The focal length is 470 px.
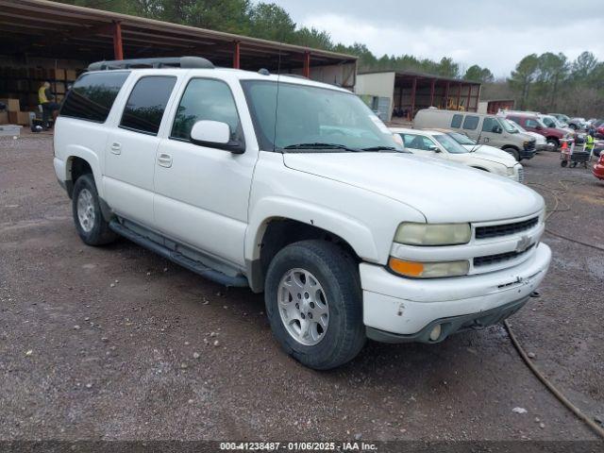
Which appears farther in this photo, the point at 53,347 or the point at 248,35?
the point at 248,35

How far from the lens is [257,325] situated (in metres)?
3.81

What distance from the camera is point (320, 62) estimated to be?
82.5ft

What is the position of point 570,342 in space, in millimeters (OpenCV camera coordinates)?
(2207, 950, 3840)

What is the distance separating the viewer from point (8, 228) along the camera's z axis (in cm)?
621

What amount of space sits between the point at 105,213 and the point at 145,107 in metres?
1.30

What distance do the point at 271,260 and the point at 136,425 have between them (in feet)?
4.58

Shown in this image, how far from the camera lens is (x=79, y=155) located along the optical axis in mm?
5234

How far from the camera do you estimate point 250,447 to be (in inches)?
96.8

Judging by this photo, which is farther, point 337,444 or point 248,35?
point 248,35

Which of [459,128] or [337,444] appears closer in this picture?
[337,444]

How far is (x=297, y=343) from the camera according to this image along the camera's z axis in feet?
10.5

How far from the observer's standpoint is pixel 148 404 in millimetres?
2756

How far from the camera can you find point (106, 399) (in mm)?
2785

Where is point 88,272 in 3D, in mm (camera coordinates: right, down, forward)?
(-2176, 466, 4754)

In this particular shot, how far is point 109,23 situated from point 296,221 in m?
16.2

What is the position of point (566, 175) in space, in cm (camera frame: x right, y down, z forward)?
(891, -173, 1572)

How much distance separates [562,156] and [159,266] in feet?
58.4

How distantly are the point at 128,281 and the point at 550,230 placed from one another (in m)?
6.53

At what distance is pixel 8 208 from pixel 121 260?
3.49 m

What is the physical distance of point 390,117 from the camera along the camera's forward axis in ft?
117

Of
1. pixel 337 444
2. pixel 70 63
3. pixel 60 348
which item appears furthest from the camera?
pixel 70 63

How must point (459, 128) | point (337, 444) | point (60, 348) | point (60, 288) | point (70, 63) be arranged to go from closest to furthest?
1. point (337, 444)
2. point (60, 348)
3. point (60, 288)
4. point (459, 128)
5. point (70, 63)
